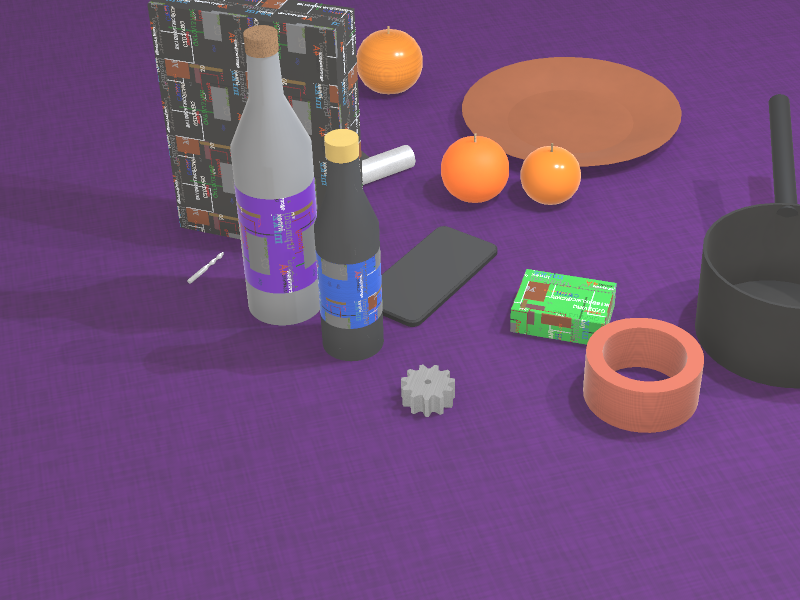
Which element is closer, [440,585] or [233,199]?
[440,585]

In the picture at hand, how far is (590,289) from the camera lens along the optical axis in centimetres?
135.2

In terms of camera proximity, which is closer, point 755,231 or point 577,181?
point 755,231

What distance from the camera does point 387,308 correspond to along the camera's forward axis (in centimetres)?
137.1

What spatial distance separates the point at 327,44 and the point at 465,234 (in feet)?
0.916

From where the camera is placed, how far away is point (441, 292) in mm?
1389

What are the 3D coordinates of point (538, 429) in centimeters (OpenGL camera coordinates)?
(12.5, -11.7, -123.8)

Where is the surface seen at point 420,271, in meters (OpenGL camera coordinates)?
(0.021, 0.029, -1.418)

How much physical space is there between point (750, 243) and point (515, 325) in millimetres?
252

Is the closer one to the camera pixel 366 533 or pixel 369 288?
pixel 366 533

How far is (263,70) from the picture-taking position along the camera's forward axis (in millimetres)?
1219

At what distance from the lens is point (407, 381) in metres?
1.263

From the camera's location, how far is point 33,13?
1.940m

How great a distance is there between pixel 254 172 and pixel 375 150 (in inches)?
15.16

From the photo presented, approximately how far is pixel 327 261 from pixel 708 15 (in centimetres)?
87.3

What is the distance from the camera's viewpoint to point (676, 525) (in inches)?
44.97

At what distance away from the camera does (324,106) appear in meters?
1.342
